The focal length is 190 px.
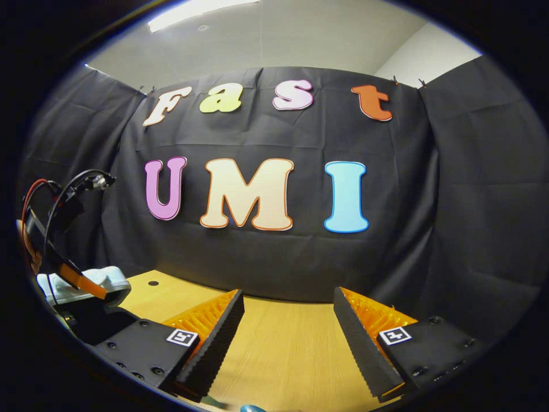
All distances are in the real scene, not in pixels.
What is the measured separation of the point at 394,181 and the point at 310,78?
2.494ft

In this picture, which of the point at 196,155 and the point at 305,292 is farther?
the point at 196,155

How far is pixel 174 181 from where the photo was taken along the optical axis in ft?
2.371

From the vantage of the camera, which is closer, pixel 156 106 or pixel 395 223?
pixel 395 223

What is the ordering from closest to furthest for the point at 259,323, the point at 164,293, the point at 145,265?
the point at 259,323 < the point at 164,293 < the point at 145,265

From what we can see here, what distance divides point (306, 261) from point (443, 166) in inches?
32.78

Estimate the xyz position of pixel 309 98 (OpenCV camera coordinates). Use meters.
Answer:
(0.156, -0.606, 0.746)

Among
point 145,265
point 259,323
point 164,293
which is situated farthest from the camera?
point 145,265

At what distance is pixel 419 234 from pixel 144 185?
1362 millimetres

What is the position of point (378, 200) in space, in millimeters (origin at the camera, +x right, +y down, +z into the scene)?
(420, -28, 654)

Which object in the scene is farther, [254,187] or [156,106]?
[156,106]

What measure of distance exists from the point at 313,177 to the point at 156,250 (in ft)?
2.754

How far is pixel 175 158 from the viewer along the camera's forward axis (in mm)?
730

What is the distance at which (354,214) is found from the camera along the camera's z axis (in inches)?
26.11

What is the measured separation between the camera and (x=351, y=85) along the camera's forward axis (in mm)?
726

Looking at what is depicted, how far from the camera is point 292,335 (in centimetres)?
44.8

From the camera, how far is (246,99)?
0.779 m

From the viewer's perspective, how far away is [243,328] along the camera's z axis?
0.471 meters

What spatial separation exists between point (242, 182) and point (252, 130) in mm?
283

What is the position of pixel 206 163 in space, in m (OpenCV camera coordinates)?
(-0.299, -0.207, 0.739)

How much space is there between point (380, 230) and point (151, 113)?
1.479m

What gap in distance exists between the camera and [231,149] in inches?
29.21

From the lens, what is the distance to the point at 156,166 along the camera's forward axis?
0.750 m
